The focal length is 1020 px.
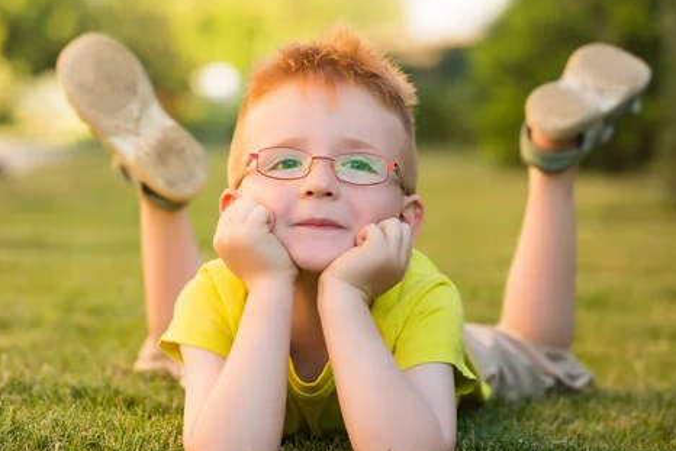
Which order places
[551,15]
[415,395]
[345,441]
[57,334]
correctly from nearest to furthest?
1. [415,395]
2. [345,441]
3. [57,334]
4. [551,15]

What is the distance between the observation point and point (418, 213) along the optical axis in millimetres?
2231

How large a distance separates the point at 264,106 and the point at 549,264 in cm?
107

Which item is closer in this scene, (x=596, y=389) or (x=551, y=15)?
(x=596, y=389)

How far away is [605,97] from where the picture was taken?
2928 mm

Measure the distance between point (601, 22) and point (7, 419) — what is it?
1580 centimetres

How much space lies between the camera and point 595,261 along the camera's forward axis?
6509 millimetres

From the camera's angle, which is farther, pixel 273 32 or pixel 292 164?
pixel 273 32

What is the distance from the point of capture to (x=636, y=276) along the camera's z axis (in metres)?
5.86

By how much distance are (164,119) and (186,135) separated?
8cm

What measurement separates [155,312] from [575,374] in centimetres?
121

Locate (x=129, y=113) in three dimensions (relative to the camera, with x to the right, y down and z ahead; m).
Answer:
(-0.60, -0.32, 2.93)

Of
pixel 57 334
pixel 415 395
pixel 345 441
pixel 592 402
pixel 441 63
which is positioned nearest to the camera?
pixel 415 395

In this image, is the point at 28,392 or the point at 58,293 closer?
the point at 28,392

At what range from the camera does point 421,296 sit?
7.02 ft

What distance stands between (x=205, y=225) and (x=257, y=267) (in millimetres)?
6243

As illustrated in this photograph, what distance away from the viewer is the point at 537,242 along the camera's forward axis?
9.24 ft

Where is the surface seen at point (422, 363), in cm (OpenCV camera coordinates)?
(17, 27, 200)

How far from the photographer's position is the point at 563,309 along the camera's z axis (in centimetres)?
286

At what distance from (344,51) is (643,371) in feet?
5.85

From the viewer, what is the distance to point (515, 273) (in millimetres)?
2863

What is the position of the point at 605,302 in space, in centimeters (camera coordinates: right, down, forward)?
(130, 37, 489)

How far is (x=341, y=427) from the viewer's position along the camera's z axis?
2.27 metres
